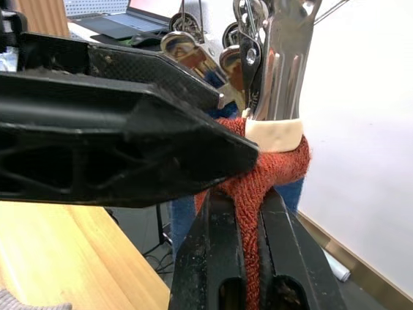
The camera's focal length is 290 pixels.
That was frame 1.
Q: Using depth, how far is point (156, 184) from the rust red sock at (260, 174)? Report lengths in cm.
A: 2.8 cm
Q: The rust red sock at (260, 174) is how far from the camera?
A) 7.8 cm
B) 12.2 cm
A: A)
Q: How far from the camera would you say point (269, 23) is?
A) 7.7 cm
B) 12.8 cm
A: A)
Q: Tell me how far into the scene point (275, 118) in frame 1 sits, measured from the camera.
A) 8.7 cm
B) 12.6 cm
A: A)
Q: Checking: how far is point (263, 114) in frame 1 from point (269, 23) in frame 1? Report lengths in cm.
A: 2.5 cm
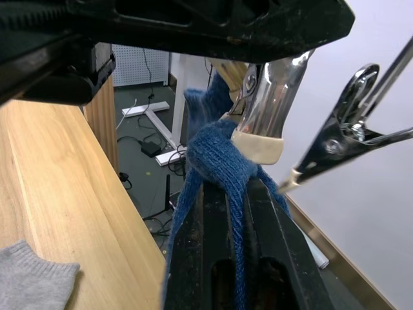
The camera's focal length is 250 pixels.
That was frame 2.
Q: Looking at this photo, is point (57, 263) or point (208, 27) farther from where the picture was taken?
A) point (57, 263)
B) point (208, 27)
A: A)
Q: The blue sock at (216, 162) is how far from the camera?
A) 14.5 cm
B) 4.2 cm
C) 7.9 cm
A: C)
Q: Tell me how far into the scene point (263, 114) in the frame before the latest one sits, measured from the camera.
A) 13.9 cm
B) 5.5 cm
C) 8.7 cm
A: C)
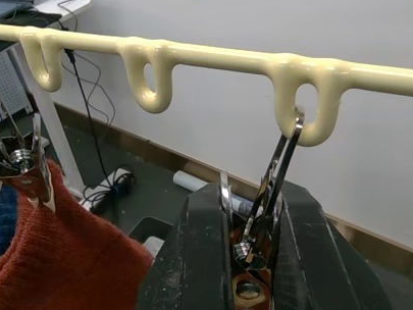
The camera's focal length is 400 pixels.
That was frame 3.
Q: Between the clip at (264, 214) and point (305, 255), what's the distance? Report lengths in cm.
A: 1.8 cm
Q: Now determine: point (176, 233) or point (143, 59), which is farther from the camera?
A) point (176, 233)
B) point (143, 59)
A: B)
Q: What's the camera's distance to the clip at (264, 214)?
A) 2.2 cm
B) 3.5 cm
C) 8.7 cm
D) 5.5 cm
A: C)
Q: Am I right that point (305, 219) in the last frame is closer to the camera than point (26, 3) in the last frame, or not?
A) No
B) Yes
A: B)
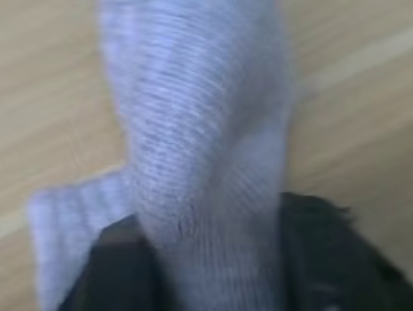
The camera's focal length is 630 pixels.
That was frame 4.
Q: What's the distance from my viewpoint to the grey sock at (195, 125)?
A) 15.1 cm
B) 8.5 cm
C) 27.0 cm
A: B)
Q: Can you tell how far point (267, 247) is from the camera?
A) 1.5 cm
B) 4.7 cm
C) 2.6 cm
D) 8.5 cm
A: D)
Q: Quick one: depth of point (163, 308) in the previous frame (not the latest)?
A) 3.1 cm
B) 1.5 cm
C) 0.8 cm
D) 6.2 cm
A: D)
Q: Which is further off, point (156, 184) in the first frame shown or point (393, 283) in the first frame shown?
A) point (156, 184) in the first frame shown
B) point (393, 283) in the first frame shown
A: B)
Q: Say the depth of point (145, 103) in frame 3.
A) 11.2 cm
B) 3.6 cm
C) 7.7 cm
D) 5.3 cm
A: A)
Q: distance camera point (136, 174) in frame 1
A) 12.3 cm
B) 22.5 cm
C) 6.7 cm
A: C)
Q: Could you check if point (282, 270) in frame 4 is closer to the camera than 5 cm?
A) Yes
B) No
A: B)
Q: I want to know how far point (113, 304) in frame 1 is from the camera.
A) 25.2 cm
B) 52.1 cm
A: A)
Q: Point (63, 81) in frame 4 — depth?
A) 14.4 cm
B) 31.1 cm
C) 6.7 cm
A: A)
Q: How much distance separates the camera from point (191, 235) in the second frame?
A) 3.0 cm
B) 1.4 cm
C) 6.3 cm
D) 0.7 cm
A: C)
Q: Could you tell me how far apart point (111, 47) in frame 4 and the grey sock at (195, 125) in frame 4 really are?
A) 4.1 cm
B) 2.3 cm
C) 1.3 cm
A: B)
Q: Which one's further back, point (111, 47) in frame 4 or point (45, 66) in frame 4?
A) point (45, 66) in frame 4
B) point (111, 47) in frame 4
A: A)
